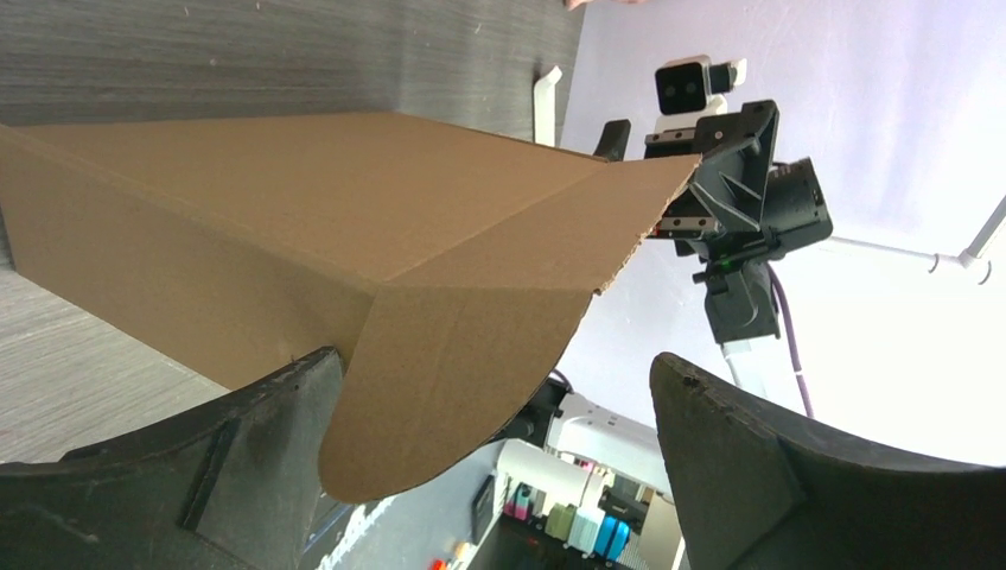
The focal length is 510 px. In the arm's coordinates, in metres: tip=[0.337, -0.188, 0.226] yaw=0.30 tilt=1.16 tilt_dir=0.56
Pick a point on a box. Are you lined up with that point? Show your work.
Box: at (400, 238)
Spot straight below the gripper: (53, 210)
Offset right in the image ≈ 0.014 m
Offset up in the image ≈ 0.021 m (measured parallel to the ground, though from here the point appears below the landing spot)
Image right, in the arm's axes = (cos(yaw), sin(yaw)) = (cos(0.30), sin(0.30)) = (0.955, 0.296)
Image up, in the arm's axes = (-sin(yaw), cos(yaw)) = (-0.296, 0.955)
Move = offset right · image right + offset up · image up = 0.014 · (0.955, 0.296) + 0.021 · (-0.296, 0.955) = (0.007, 0.024) m
New position = tip + move = (0.337, -0.188) + (0.007, 0.024) = (0.344, -0.164) m
Distance to move = √(0.007² + 0.024²) = 0.025 m
Lined up (within 0.02 m)? 0.025 ≥ 0.02, so no
